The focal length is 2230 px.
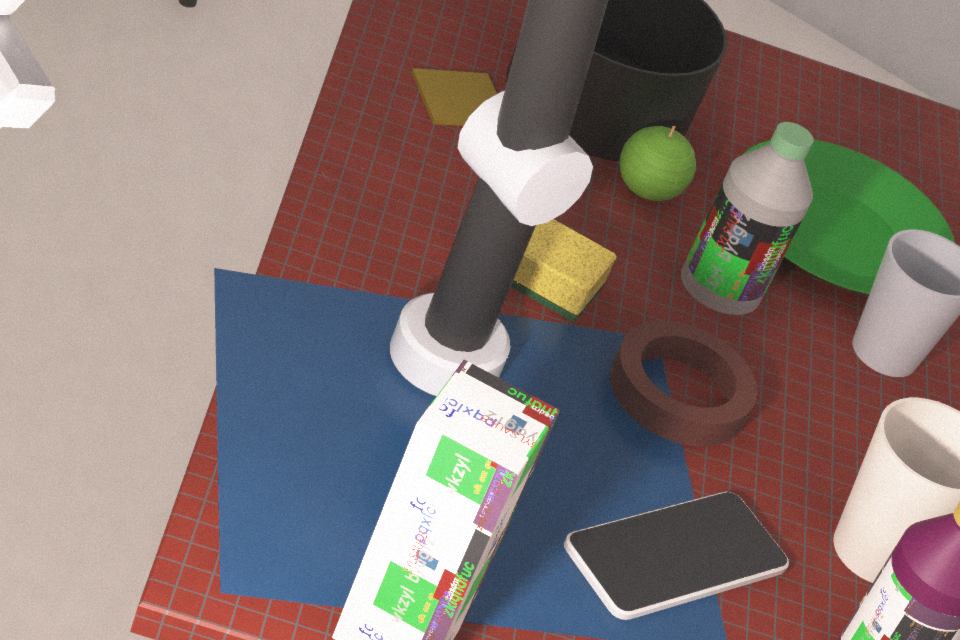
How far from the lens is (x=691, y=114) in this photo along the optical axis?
1895 mm

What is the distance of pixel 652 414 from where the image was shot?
1.632 meters

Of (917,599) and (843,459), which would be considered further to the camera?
(843,459)

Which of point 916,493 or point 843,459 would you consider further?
point 843,459

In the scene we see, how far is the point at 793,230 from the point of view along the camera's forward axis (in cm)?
173.1

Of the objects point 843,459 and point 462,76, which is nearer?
point 843,459

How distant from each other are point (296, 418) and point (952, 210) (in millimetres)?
724

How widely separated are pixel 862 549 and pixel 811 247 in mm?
368

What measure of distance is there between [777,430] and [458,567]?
43.5 cm

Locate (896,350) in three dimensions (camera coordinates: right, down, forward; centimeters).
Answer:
(32.8, 2.4, 175.6)

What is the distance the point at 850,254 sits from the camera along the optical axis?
1879 millimetres

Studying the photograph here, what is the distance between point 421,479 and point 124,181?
1871 millimetres

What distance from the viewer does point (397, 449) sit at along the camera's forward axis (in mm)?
1546

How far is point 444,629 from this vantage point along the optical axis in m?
1.359

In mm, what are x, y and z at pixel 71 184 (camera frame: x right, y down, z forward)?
(-559, -185, 3054)

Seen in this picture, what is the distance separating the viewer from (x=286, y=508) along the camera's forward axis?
1473mm

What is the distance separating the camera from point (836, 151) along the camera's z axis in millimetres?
1962
